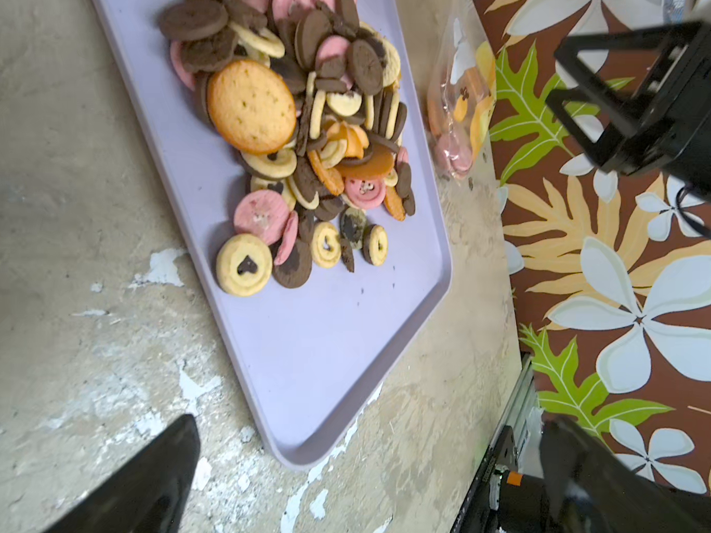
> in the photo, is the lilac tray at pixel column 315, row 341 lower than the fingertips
no
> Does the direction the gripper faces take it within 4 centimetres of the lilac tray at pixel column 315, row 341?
no
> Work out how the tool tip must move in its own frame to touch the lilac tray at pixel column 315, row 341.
3.8 centimetres to the left, 6.9 centimetres down, 11.2 centimetres forward
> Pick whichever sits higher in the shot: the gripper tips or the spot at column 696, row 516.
the gripper tips
